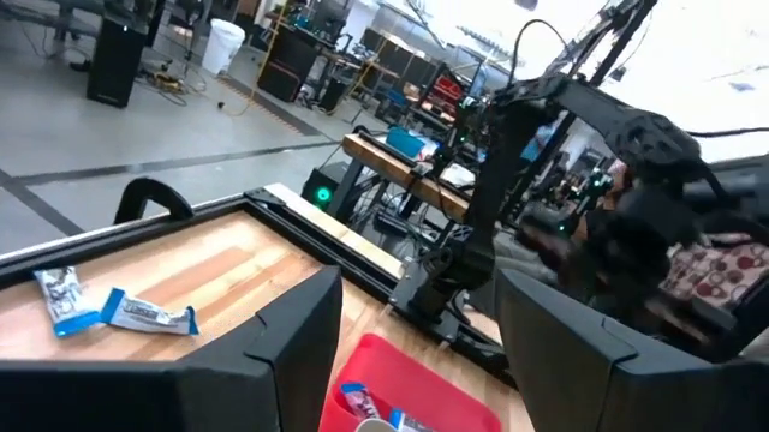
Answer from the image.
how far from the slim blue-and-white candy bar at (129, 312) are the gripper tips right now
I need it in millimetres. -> 385
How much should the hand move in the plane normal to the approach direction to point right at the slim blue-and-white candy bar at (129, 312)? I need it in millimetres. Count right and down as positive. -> (-265, 161)
